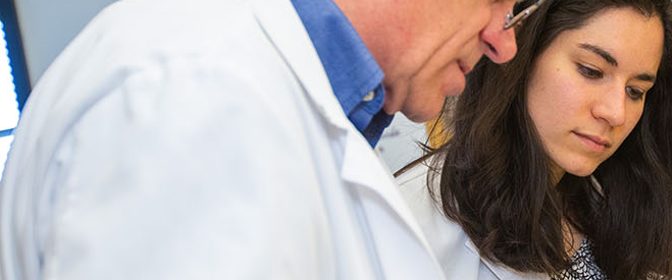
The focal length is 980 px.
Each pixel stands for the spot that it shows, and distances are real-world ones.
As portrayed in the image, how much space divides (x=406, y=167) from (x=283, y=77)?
3.52 feet

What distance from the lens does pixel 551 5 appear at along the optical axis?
1565mm

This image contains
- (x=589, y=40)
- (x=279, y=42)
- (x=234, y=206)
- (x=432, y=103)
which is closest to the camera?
(x=234, y=206)

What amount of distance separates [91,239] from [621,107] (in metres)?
1.06

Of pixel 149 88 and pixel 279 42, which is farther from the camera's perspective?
pixel 279 42

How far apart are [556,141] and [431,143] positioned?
47cm

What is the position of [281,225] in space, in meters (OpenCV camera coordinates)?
(-0.03, 0.06, 0.65)

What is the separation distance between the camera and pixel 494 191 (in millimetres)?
1580

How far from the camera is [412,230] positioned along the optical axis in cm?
81

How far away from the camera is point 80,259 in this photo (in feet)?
2.04

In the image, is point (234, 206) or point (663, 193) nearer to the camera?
point (234, 206)

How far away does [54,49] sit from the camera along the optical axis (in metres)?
2.72

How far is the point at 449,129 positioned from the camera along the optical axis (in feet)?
5.56

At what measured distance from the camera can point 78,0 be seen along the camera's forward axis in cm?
267

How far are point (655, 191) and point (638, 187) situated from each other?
3 cm

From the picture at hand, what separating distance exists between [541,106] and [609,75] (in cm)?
12

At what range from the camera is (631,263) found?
1654mm

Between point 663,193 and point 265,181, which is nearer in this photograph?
point 265,181

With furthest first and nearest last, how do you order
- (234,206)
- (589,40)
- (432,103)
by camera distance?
(589,40) → (432,103) → (234,206)

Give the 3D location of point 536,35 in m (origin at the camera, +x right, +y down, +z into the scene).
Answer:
(0.32, -0.17, 1.56)

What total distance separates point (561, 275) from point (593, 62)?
0.38m

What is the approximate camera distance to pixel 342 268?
0.78m

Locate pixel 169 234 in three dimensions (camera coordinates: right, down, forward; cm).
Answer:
(-10, 6, 62)
